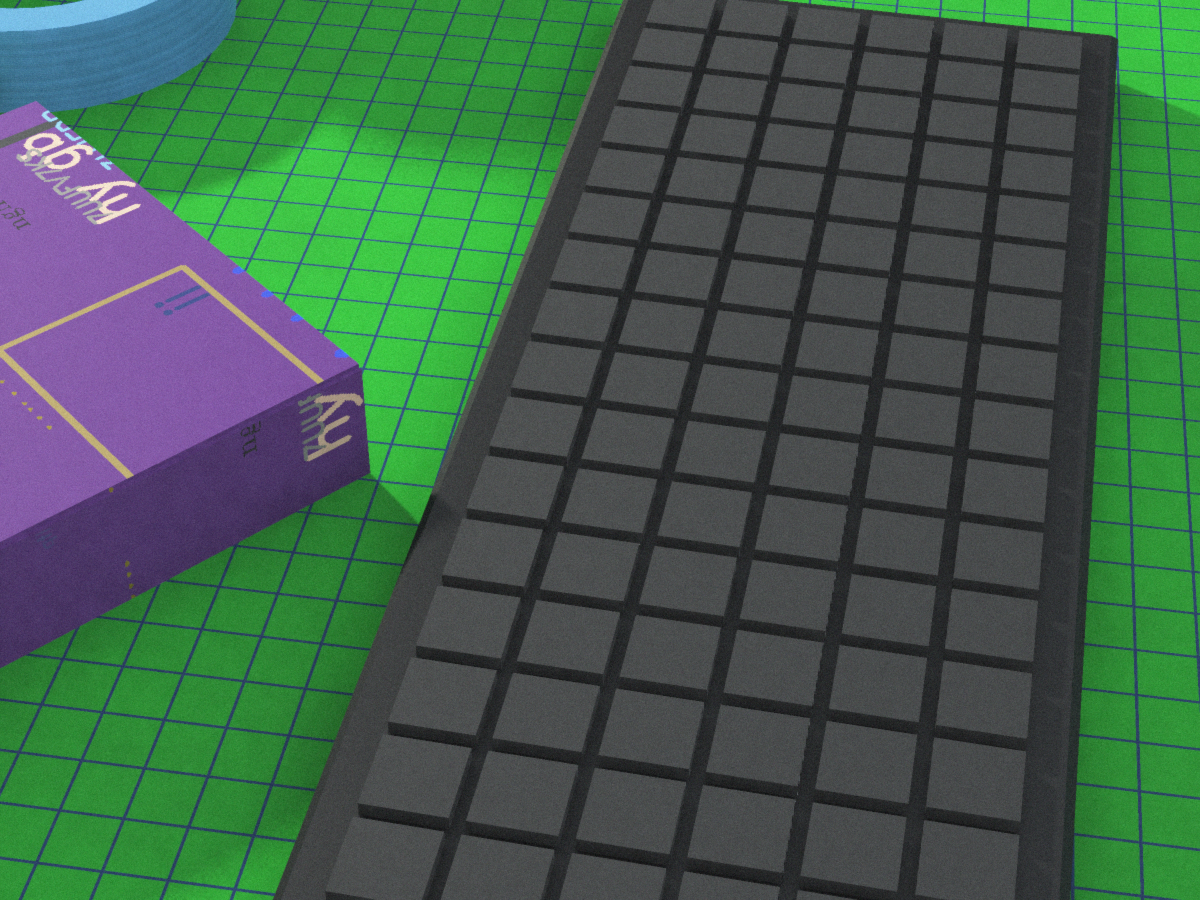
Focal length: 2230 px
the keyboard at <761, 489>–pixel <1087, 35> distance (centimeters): 20.0
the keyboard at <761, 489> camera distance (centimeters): 44.6
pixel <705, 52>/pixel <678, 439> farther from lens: pixel <705, 52>
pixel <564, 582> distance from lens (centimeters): 42.1
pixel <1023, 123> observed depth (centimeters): 54.2
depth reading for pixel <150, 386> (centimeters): 44.6
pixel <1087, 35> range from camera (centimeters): 57.9
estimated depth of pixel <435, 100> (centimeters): 58.0
